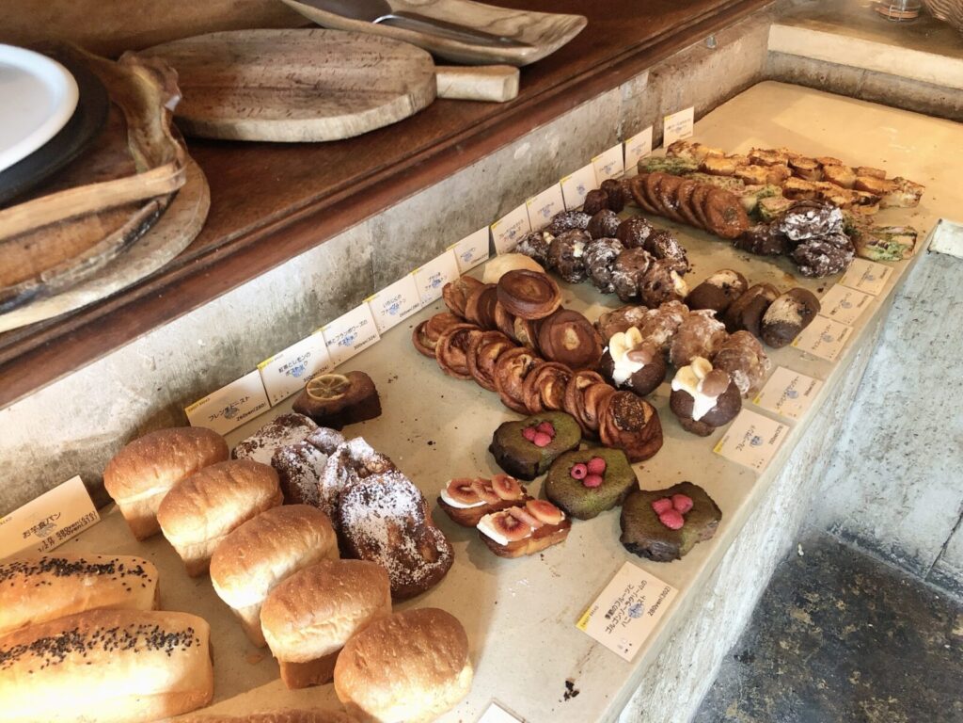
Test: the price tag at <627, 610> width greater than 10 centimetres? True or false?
false
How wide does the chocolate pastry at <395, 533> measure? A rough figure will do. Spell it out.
eight centimetres
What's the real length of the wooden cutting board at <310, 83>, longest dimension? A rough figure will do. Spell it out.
forty centimetres
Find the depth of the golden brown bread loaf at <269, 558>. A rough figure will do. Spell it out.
eighty-seven centimetres
